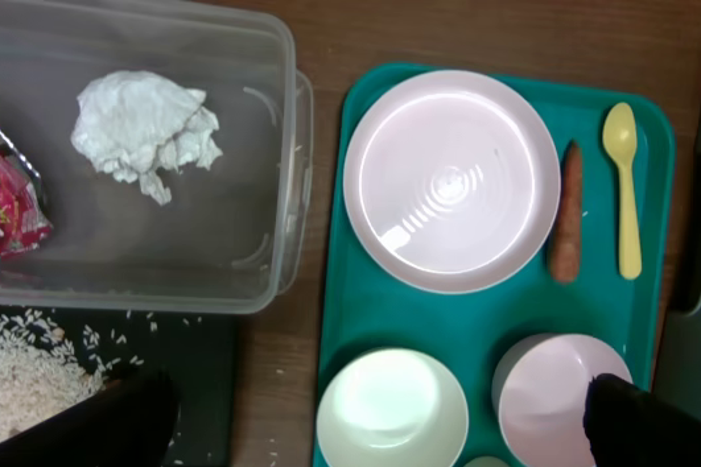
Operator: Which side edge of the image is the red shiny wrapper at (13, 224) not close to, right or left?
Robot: right
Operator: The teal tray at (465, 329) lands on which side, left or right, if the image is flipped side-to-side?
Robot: left
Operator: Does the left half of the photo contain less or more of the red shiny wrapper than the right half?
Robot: more
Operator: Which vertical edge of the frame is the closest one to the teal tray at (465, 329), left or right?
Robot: right
